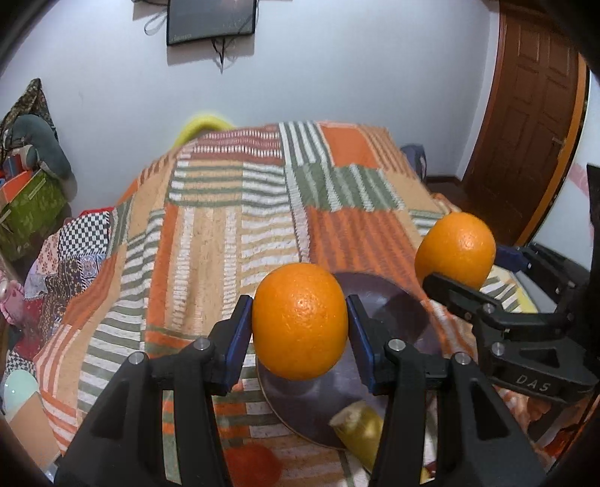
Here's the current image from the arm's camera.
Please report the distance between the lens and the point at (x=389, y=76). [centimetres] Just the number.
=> 104.0
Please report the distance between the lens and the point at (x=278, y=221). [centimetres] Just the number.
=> 33.9
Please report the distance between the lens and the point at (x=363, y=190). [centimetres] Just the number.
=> 40.5
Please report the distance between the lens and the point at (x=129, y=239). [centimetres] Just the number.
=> 30.8
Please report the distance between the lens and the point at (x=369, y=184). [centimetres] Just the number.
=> 42.0
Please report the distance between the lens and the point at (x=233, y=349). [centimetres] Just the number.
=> 7.5
